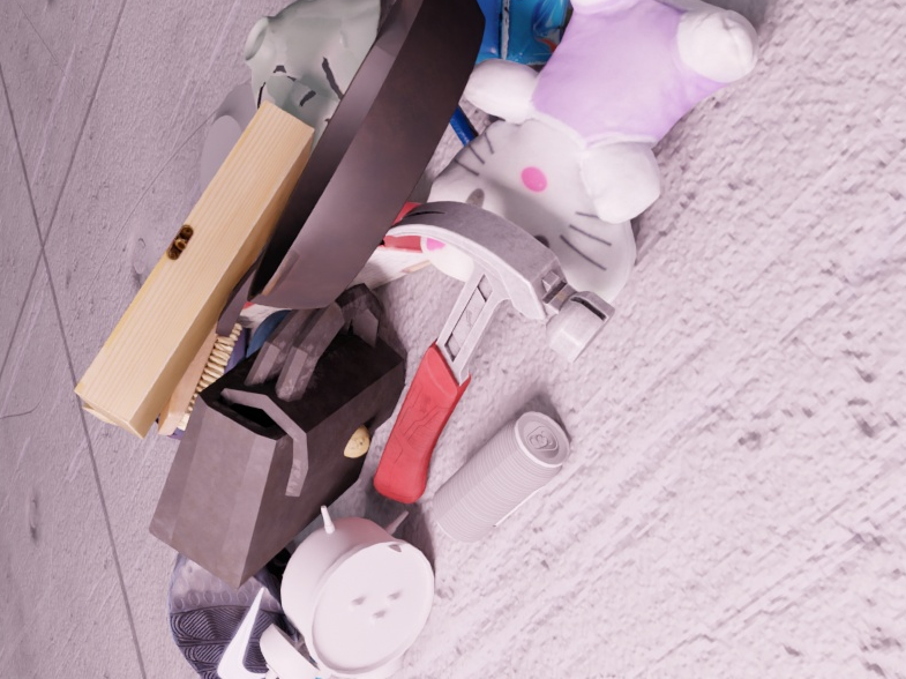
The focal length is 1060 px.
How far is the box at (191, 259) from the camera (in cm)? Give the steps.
Edge pixels: (302, 120), (105, 423)
Real size across the line of sight ≈ 28.8 cm
Size in the image = √((302 − 105)² + (423 − 120)²) = 361 px
Depth = focal length × real size / size in the image = 1060 × 28.8 / 361 = 84.6 cm
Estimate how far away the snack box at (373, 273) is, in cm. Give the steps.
Edge pixels: (239, 314), (419, 203)
Real size across the line of sight ≈ 17.2 cm
Size in the image = √((419 − 239)² + (314 − 203)²) = 211 px
Depth = focal length × real size / size in the image = 1060 × 17.2 / 211 = 86.4 cm
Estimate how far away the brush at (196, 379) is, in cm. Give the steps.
Edge pixels: (241, 325), (158, 434)
Real size across the line of sight ≈ 11.6 cm
Size in the image = √((241 − 158)² + (434 − 325)²) = 137 px
Depth = focal length × real size / size in the image = 1060 × 11.6 / 137 = 89.8 cm
